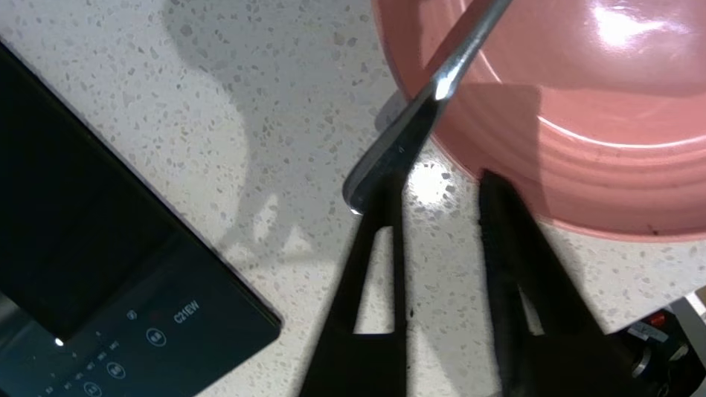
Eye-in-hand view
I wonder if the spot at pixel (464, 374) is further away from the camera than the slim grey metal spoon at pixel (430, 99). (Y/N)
Y

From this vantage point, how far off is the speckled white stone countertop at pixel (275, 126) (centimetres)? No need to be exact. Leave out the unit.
23

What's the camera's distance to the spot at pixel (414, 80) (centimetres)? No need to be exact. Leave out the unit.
18

